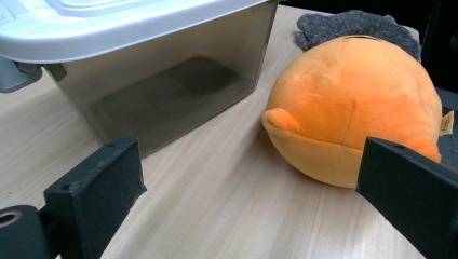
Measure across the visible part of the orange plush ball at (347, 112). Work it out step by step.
True size ≈ 12.0 cm
Edge pixels: (270, 136), (432, 86)
Apparent size = √((432 - 270)² + (136 - 86)²) = 170 px
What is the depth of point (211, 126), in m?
0.255
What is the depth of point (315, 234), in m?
0.175
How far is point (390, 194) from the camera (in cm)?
8.0
